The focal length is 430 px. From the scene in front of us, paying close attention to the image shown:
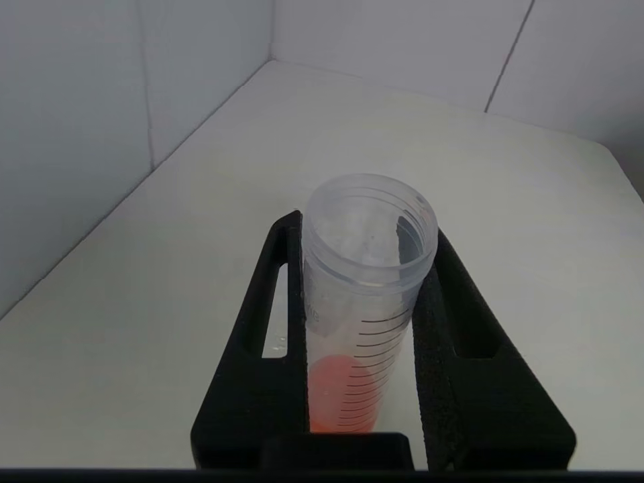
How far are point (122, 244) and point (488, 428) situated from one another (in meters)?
0.37

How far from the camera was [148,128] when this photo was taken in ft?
1.40

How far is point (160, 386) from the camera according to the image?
28.5 cm

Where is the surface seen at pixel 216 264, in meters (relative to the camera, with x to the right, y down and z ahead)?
(-0.091, 0.020, 0.374)

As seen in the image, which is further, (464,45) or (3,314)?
(464,45)

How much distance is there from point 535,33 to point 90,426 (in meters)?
0.71

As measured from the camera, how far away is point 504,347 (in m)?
0.08

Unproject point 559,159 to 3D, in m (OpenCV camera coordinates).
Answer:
(0.351, -0.121, 0.641)

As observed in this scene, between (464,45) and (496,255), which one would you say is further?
(464,45)

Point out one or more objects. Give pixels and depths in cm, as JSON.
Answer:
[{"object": "tube", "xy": [359, 315], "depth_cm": 10.4}]

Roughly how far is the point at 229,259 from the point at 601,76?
0.61 meters

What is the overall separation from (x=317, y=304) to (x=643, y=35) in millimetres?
725

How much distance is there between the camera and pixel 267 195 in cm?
45.9

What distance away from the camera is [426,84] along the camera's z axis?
27.81 inches

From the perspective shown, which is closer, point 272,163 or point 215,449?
point 215,449

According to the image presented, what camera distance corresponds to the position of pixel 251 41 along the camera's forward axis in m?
0.64

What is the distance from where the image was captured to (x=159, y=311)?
32.8 centimetres

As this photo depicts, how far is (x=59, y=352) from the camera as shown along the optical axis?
0.29m
